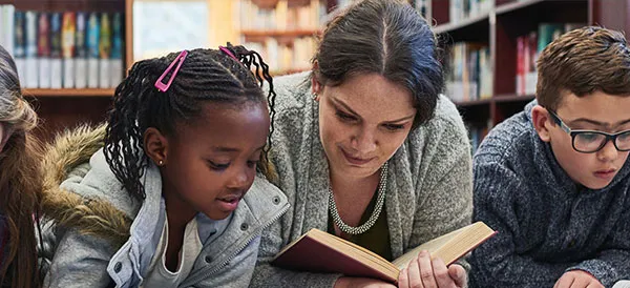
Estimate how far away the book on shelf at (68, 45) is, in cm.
335.4
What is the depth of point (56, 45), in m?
3.340
